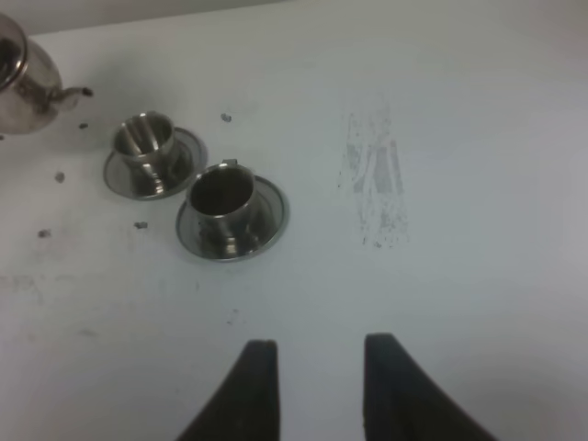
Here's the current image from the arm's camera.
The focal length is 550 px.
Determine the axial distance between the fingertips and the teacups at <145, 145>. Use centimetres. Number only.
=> 41.1
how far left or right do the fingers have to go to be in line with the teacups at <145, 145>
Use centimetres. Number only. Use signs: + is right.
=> -14.0
